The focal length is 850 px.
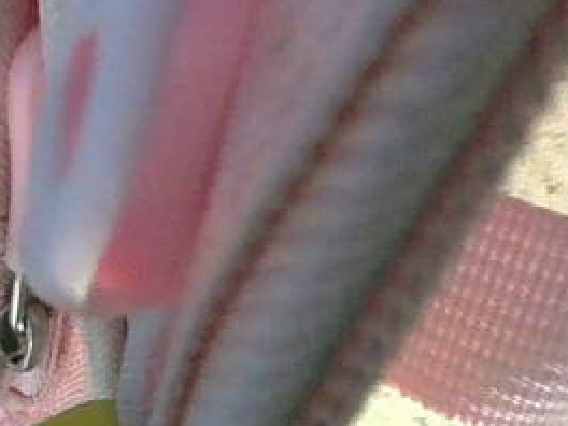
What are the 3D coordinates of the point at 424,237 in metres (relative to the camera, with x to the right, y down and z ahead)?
(0.009, 0.002, 0.058)

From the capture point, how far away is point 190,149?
0.226 ft

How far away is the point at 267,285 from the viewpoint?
6.2cm

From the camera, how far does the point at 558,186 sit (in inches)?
6.39

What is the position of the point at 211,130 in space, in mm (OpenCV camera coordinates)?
(-6, -7, 69)

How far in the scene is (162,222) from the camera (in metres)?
0.070

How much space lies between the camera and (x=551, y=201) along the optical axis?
165 millimetres

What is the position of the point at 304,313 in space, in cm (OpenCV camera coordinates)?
(0.1, 0.7, 6.0)

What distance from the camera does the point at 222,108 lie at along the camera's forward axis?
6.8 cm

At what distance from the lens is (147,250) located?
0.234 feet

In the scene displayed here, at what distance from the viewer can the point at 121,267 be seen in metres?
0.072

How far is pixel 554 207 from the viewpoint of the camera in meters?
0.165
